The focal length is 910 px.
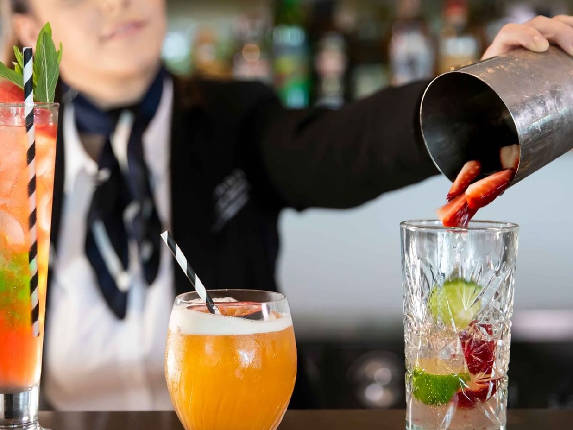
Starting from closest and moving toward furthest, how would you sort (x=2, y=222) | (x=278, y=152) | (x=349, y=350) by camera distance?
(x=2, y=222)
(x=278, y=152)
(x=349, y=350)

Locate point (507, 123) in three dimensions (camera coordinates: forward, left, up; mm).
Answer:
(943, -227, 94)

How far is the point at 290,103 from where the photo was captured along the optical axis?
2.24 metres

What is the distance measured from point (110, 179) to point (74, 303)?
9.6 inches

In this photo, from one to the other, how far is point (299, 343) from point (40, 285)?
1612 millimetres

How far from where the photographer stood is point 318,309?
2.67 metres

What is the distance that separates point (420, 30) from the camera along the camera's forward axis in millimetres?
2300

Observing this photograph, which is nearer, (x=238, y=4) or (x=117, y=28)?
(x=117, y=28)

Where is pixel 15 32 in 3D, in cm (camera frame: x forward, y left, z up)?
(177, 54, 36)

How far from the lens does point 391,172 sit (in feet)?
4.20

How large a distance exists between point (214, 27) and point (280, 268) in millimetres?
737

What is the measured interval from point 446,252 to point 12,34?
1.29 metres

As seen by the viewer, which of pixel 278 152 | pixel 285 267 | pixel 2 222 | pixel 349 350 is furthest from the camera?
pixel 285 267

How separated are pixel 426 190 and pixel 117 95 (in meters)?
1.16

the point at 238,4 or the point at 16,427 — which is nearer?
the point at 16,427

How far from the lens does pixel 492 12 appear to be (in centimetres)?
232

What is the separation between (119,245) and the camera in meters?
1.69

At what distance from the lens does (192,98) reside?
1.79 metres

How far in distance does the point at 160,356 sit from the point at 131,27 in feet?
2.01

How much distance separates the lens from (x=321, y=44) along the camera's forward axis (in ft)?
7.56

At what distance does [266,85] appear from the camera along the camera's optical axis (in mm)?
1934

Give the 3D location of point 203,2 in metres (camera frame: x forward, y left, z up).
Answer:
(2.31, 0.21, 0.54)

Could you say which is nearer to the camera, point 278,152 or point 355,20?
point 278,152
